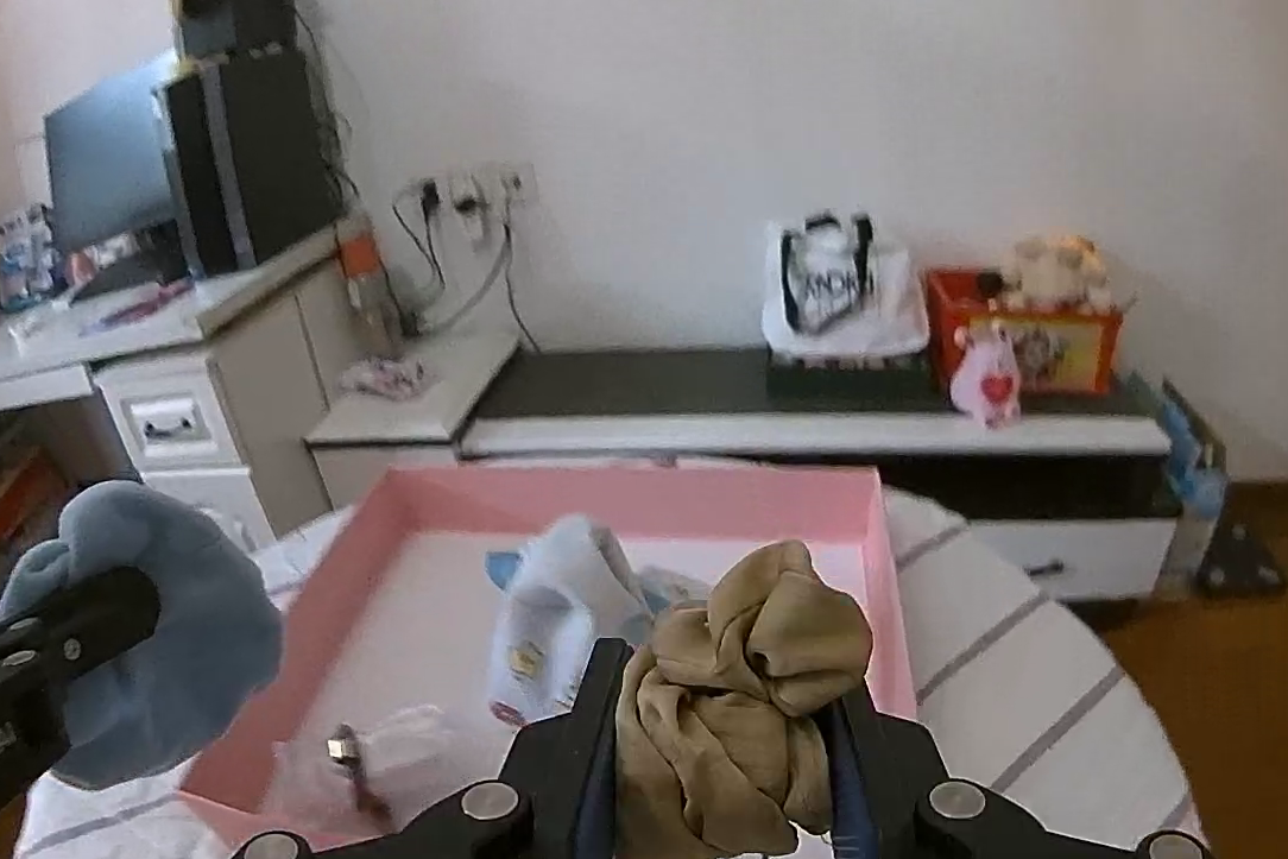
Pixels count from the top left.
- will need to grip the white tote bag, how wide is it
Measure in centimetres. A rough figure will do.
- 28 centimetres
- For this image, determine the depth of the tan cloth at <715, 733>. Measure in centimetres. A rough figure will do.
- 10 centimetres
- How long would a straight line from the tan cloth at <715, 733> to the white tote bag at <841, 289> be? Measure in centimetres. A rough figure will do.
- 123 centimetres
- Tell me the distance between the shallow pink tray at <392, 621> and the pale blue plush toy at <141, 712>. Measure in centimetres. A rough figure will do.
- 25 centimetres
